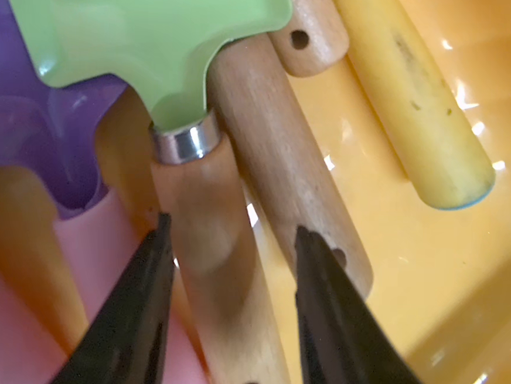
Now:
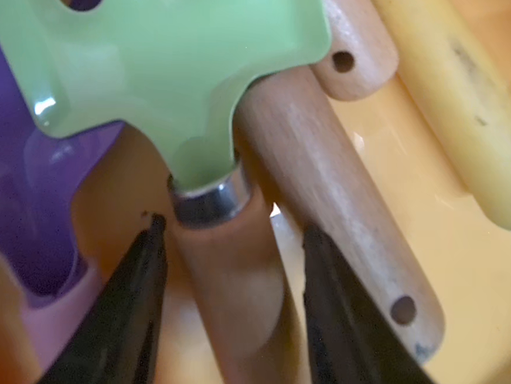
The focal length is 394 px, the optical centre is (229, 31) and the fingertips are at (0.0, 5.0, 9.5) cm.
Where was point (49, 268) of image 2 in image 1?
[76, 189]
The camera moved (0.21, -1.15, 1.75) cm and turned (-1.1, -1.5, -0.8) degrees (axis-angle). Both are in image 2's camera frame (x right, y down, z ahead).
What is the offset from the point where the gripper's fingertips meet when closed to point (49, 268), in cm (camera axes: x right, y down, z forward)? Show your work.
Same point in image 1: (76, 189)
Lens distortion: small
Corrected for the turn = (76, 189) rotated by (1.1, 1.5, 0.8) degrees = (87, 177)
Shift in y = 177 - 268 = -91 px
Pixels from centre = 177 - 31 = 146 px
Depth = (focal length * move down - pixels from centre * move ahead) / shift = (394 * (-1.15) - 146 * 1.75) / (-91) = (-453.1 - 255.5) / (-91) = -708.6 / (-91) = 7.8 cm
Right of the camera ≈ -3.6 cm
Down from the camera ≈ 4.4 cm
Offset = (right, down, depth) - fingertips = (-3.6, 4.4, 7.8) - (0.0, 5.0, 9.5) = (-3.6, -0.6, -1.7) cm
Between the fingers? maybe
